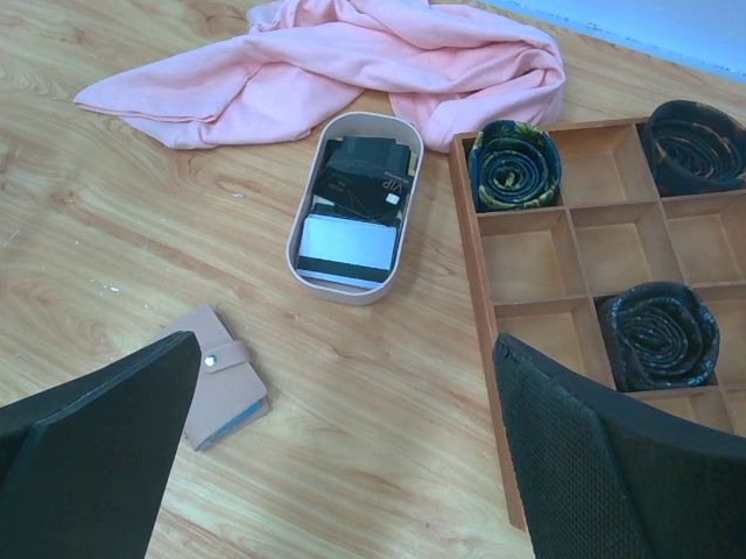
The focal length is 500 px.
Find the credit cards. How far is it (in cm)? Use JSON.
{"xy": [354, 210], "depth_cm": 47.6}
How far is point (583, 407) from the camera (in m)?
0.089
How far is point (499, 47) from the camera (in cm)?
51.6
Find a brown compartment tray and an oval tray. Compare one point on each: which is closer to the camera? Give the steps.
Brown compartment tray: pixel (599, 176), depth: about 50.5 cm
Oval tray: pixel (343, 292), depth: about 43.5 cm
Compare the depths: 43.5 < 50.5
Closer to the camera: oval tray
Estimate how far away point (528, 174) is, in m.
0.466
